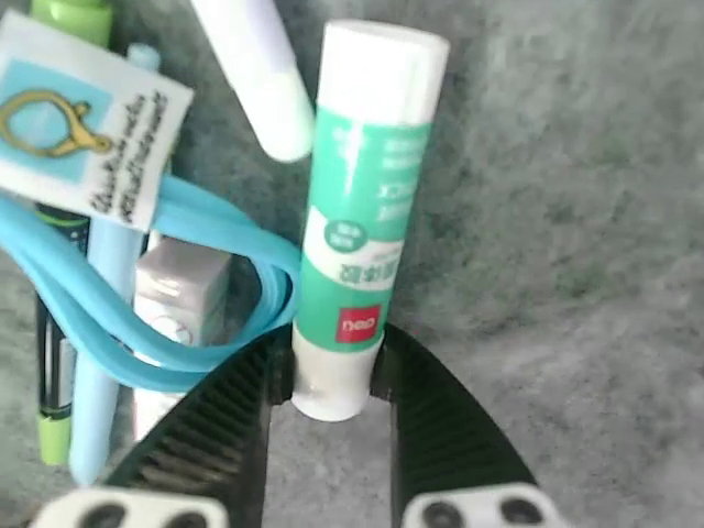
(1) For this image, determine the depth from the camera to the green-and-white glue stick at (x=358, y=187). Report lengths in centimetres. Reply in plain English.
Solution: The depth is 8.5 cm.
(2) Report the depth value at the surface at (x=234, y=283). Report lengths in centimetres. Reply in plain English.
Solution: 12.1 cm.
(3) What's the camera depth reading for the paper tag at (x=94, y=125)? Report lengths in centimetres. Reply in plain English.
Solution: Roughly 8.1 cm from the viewpoint.
